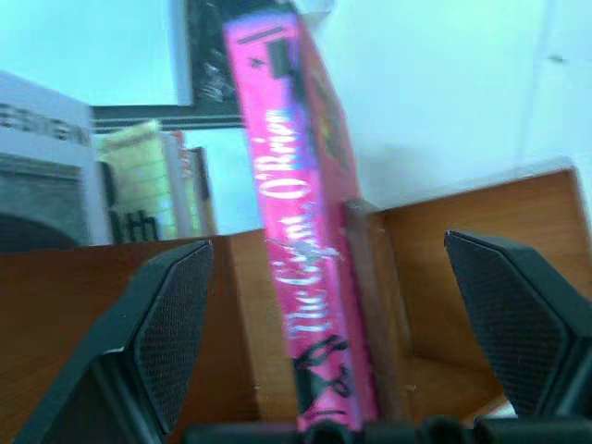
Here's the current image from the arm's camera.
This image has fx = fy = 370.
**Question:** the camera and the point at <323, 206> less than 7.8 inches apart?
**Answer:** yes

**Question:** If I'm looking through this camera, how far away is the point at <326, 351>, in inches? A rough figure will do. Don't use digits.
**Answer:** five inches

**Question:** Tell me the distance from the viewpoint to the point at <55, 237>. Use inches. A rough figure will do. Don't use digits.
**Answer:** seven inches

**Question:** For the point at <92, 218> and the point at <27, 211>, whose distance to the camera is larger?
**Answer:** the point at <92, 218>

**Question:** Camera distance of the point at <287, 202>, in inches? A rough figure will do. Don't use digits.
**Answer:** five inches

